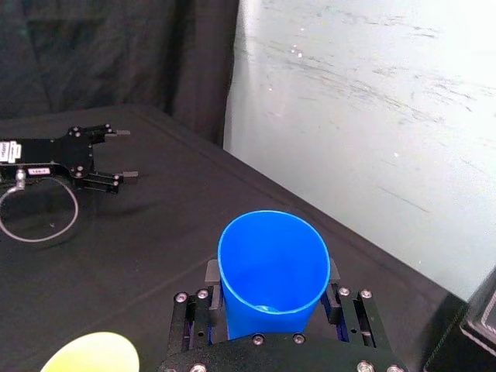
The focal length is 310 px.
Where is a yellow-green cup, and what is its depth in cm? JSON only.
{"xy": [101, 352], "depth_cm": 22.6}
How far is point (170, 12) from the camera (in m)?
0.77
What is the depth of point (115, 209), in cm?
47.0
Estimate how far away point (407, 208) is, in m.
0.68
